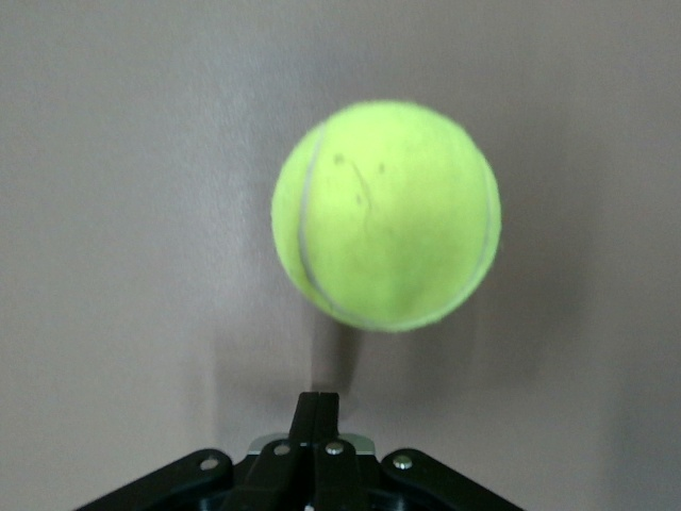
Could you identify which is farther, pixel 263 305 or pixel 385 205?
pixel 263 305

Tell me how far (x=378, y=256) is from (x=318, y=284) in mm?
16

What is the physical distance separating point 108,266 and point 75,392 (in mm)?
50

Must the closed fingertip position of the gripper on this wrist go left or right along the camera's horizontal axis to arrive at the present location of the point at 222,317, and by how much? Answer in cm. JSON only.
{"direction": "left", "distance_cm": 3.3}

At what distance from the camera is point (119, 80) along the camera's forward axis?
13.8 cm

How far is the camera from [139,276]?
0.147m

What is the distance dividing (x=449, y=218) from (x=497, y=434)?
101 mm

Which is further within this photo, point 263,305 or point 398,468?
point 263,305

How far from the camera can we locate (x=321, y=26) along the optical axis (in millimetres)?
135

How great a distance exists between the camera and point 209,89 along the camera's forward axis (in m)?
0.138

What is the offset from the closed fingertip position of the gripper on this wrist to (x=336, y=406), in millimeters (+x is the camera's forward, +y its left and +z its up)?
(-16, -8, 10)

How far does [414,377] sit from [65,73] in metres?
0.160

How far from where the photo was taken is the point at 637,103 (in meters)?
0.137

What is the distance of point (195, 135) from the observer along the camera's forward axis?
0.460 feet

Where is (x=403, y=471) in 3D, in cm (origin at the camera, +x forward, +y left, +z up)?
(10.6, -1.5, -5.4)

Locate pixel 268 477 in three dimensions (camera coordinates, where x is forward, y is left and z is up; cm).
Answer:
(10.2, 1.9, -5.4)

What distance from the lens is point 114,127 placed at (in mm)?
140

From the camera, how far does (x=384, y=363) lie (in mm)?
150

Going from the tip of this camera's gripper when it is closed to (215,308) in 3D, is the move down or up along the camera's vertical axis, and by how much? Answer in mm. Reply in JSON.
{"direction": "up", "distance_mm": 45}

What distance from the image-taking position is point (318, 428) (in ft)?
0.436

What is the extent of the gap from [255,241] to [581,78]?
12.3cm

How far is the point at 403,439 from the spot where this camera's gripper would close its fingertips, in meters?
0.035

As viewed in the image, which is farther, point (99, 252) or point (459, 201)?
point (99, 252)

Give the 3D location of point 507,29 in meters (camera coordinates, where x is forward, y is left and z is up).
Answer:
(0.134, -0.054, 0.076)
